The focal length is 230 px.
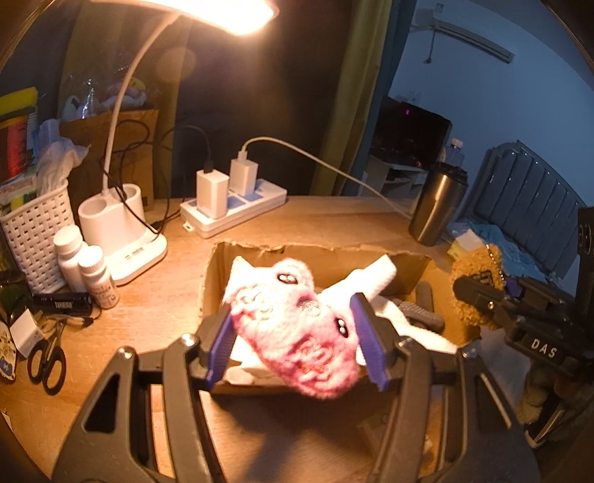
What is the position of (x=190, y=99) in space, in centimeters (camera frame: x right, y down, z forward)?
(-26.9, -36.2, 45.9)

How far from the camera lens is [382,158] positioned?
1.139 metres

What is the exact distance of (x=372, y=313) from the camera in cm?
9.2

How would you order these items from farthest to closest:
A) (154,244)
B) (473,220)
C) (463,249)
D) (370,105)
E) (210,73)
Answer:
(473,220)
(370,105)
(210,73)
(463,249)
(154,244)

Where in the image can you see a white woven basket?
(33,238)

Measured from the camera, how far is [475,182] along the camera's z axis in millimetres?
1491

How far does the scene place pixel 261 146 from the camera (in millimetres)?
751

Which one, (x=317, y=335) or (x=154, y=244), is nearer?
(x=317, y=335)

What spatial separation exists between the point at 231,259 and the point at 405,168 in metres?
1.329

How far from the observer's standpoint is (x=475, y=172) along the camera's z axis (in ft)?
4.835

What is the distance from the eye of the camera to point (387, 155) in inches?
48.55

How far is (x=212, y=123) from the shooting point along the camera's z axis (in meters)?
0.557

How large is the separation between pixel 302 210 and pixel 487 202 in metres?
1.991

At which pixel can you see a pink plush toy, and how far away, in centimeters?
(297, 334), 8.6 centimeters

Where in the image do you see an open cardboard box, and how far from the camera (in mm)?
(404, 266), 254 mm

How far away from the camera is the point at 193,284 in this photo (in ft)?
0.768

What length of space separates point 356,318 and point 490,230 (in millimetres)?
1865

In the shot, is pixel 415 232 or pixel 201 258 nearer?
pixel 201 258

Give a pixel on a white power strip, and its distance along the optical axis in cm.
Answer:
[237,211], 33.1 cm

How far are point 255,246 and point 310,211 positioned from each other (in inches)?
9.41

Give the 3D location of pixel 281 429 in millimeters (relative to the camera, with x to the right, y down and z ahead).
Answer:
(-11, 149, 132)
